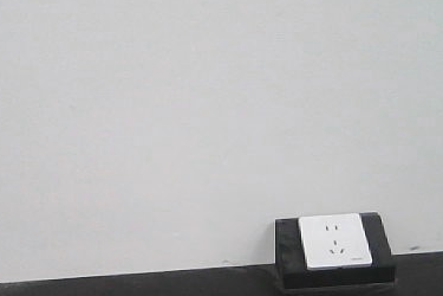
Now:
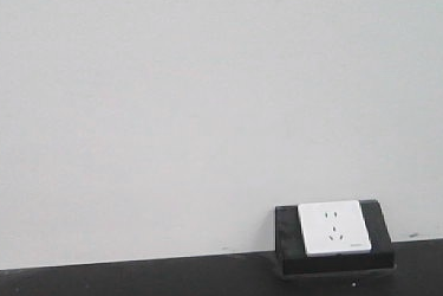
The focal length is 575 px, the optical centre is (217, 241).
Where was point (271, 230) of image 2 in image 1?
[271, 243]
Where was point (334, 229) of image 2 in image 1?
[335, 242]
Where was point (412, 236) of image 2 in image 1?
[413, 249]
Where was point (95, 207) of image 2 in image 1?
[95, 220]
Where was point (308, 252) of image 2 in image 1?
[309, 266]
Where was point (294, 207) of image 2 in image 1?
[295, 220]
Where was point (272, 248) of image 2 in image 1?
[272, 261]
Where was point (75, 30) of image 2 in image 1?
[75, 44]
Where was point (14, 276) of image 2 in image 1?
[14, 289]
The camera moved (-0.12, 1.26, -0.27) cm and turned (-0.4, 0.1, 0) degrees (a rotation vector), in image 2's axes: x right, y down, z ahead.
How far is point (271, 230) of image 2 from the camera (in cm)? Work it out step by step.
Same point in image 1: (271, 243)
Lens distortion: small
With the camera's turn undone = (271, 243) rotated by (0.4, -0.1, 0) degrees = (270, 239)
Disparity in y = 239 − 230 = 9 px, too small to triangulate
Estimated depth ≈ 83.5 cm
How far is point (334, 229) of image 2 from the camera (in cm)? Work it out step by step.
Same point in image 1: (335, 242)
Lens distortion: small
With the camera's turn undone = (335, 242) rotated by (0.4, -0.1, 0) degrees = (334, 238)
Disparity in y = 238 − 229 = 9 px, too small to triangulate
Estimated depth ≈ 77.3 cm
